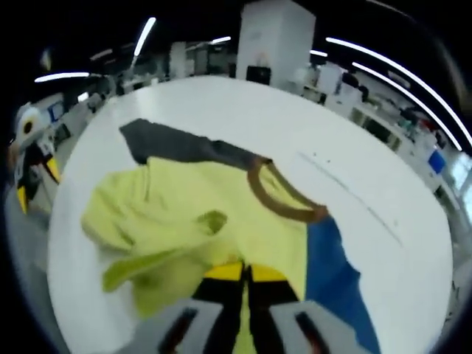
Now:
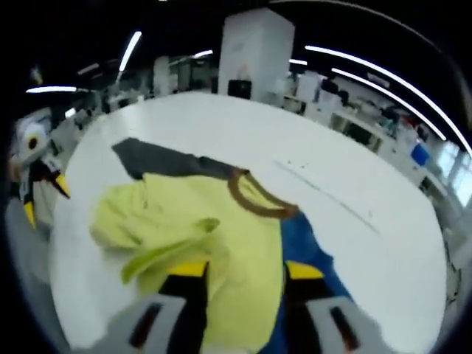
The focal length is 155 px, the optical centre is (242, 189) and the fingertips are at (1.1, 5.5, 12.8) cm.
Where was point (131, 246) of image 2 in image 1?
[122, 247]
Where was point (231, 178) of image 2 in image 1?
[251, 168]
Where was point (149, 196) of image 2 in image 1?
[151, 185]
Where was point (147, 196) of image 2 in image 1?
[150, 185]
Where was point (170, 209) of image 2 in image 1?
[174, 203]
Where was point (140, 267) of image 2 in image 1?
[125, 274]
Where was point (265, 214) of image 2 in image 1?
[290, 215]
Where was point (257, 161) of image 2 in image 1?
[279, 151]
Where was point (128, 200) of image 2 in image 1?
[127, 190]
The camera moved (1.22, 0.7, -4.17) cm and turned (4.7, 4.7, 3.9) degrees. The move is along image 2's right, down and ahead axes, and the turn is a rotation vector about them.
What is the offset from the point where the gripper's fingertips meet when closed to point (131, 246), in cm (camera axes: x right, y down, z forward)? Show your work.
In image 1: (122, 247)
Lens distortion: too large to triangulate
Depth by eye ≈ 14.4 cm
Right of the camera ≈ -13.6 cm
Down from the camera ≈ 7.0 cm
From the fingertips = (right, down, depth) - fingertips = (-13.6, 7.0, 14.4) - (1.1, 5.5, 12.8) = (-14.7, 1.5, 1.6) cm
Between the fingers? no
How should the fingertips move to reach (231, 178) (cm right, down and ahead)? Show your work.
In image 1: (251, 168)
Lens distortion: small
Without the rotation = (251, 168) rotated by (-4.7, -4.7, -3.9) degrees = (237, 181)
Disparity in x = 237 - 231 = 6 px, too small to triangulate
Depth by eye ≈ 28.5 cm
Right of the camera ≈ -2.2 cm
Down from the camera ≈ -2.2 cm
From the fingertips = (right, down, depth) - fingertips = (-2.2, -2.2, 28.5) - (1.1, 5.5, 12.8) = (-3.3, -7.7, 15.7) cm
Between the fingers? no
